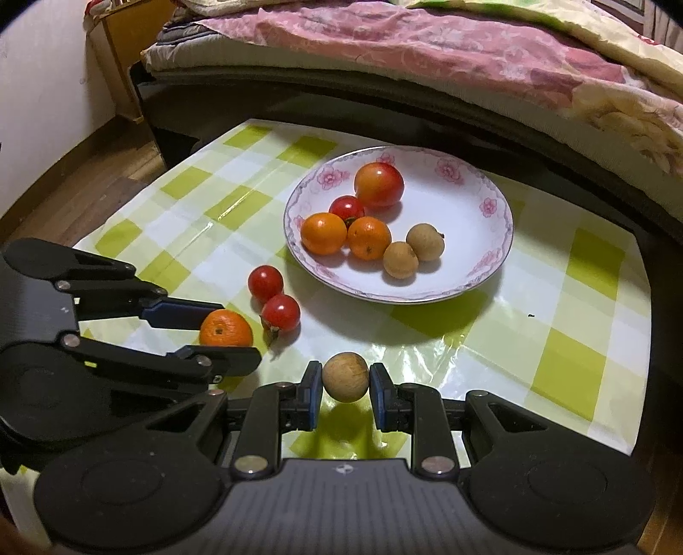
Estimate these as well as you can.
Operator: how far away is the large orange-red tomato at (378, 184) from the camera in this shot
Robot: 0.252 metres
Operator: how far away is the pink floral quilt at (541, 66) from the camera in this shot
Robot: 0.170 metres
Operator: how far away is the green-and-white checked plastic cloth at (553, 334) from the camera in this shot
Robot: 0.199 metres
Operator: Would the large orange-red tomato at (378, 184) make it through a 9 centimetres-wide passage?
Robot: yes
